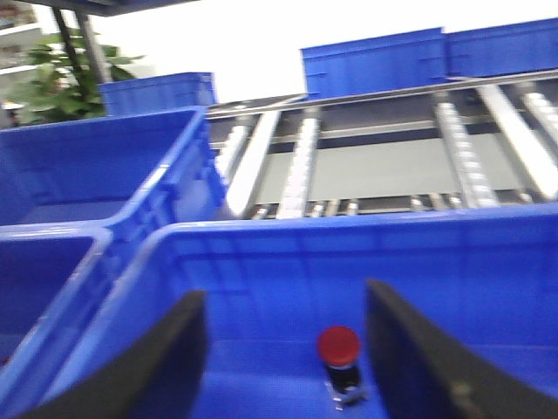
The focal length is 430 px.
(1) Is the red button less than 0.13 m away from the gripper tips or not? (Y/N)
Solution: N
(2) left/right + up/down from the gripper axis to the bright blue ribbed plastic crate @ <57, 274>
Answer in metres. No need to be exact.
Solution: Go 0.25 m left and 0.18 m down.
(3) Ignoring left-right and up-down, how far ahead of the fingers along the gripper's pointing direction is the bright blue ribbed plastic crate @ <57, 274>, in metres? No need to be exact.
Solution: Approximately 0.32 m.
